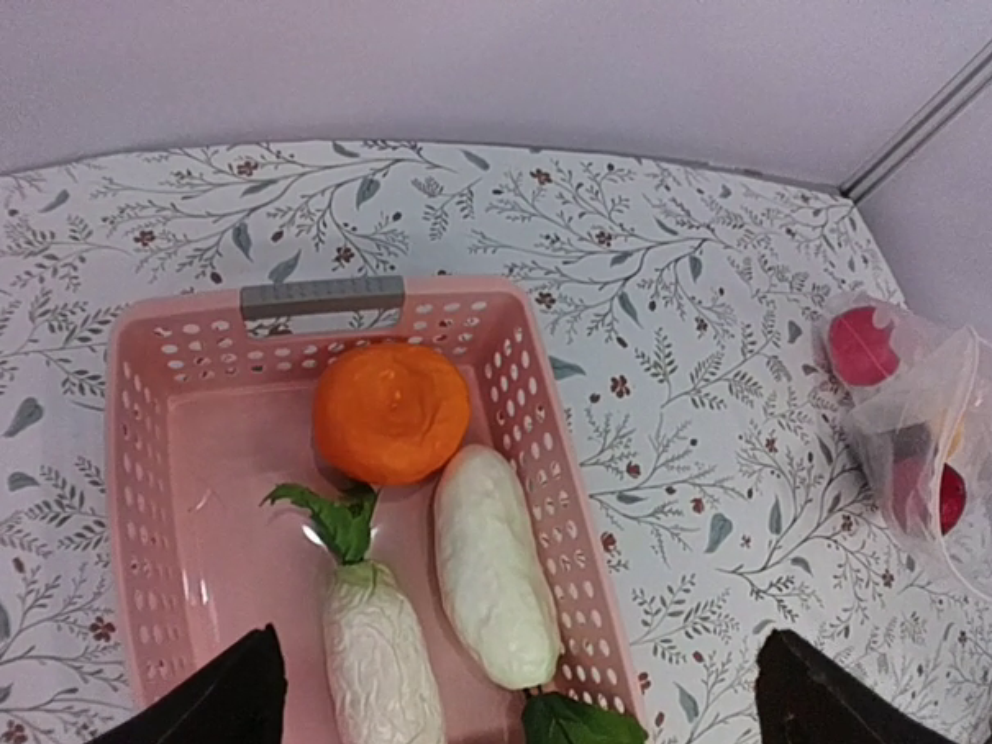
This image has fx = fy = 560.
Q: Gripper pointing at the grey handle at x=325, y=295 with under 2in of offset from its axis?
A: No.
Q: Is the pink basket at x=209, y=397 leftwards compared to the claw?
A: Yes.
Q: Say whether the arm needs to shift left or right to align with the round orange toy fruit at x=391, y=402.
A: Left.
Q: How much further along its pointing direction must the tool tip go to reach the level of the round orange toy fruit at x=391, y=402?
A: 17.5cm.
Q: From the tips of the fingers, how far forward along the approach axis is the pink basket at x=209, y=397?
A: 19.3cm.
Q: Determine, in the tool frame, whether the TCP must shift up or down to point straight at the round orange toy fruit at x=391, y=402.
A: Down.
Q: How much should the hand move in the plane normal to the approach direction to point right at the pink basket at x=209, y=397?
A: 17.9cm left and 4.2cm down.
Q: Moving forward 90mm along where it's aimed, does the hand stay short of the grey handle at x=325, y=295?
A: Yes.
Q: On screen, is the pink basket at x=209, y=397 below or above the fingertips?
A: Above.
